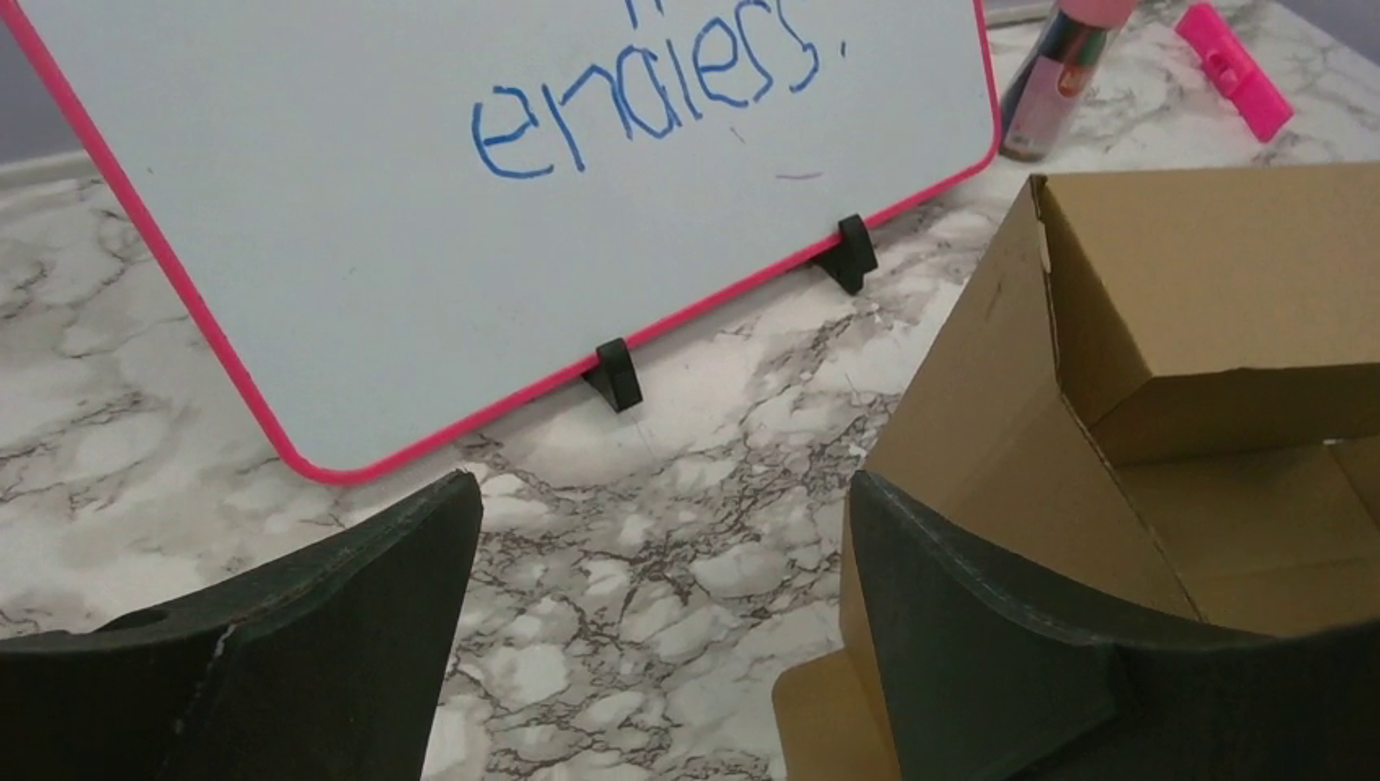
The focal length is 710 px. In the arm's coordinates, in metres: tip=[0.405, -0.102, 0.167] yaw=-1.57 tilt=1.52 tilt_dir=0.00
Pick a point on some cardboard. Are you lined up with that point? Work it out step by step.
Cardboard: at (1166, 269)
Where the gripper would land if lowered straight down: (642, 682)
Error right in the image ≈ 0.112 m
Error up in the image ≈ 0.043 m
Image right, in the arm's axes = (cos(yaw), sin(yaw)) = (cos(-1.57), sin(-1.57)) = (0.001, -1.000)
Image up, in the arm's axes = (-sin(yaw), cos(yaw)) = (1.000, 0.001)
Move = error right · image right + error up · image up = 0.112 · (0.001, -1.000) + 0.043 · (1.000, 0.001) = (0.043, -0.112) m
New position = tip + move = (0.405, -0.102) + (0.043, -0.112) = (0.448, -0.214) m
Distance to move = √(0.043² + (-0.112)²) = 0.120 m
Lined up (within 0.02 m)? 0.120 ≥ 0.02, so no
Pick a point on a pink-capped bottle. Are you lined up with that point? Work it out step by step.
Pink-capped bottle: at (1042, 98)
Where the gripper would land if lowered straight down: (642, 682)
Error right in the image ≈ 0.236 m
Error up in the image ≈ 0.338 m
Image right, in the arm's axes = (cos(yaw), sin(yaw)) = (cos(-1.57), sin(-1.57)) = (0.001, -1.000)
Image up, in the arm's axes = (-sin(yaw), cos(yaw)) = (1.000, 0.001)
Move = error right · image right + error up · image up = 0.236 · (0.001, -1.000) + 0.338 · (1.000, 0.001) = (0.338, -0.236) m
New position = tip + move = (0.405, -0.102) + (0.338, -0.236) = (0.743, -0.338) m
Distance to move = √(0.338² + (-0.236)²) = 0.412 m
Lined up (within 0.02 m)? 0.412 ≥ 0.02, so no
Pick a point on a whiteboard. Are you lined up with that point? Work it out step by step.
Whiteboard: at (448, 187)
Where the gripper would land if lowered straight down: (642, 682)
Error right in the image ≈ -0.085 m
Error up in the image ≈ 0.157 m
Image right, in the arm's axes = (cos(yaw), sin(yaw)) = (cos(-1.57), sin(-1.57)) = (0.001, -1.000)
Image up, in the arm's axes = (-sin(yaw), cos(yaw)) = (1.000, 0.001)
Move = error right · image right + error up · image up = -0.085 · (0.001, -1.000) + 0.157 · (1.000, 0.001) = (0.157, 0.085) m
New position = tip + move = (0.405, -0.102) + (0.157, 0.085) = (0.562, -0.017) m
Distance to move = √(0.157² + 0.085²) = 0.179 m
Lined up (within 0.02 m)? 0.179 ≥ 0.02, so no
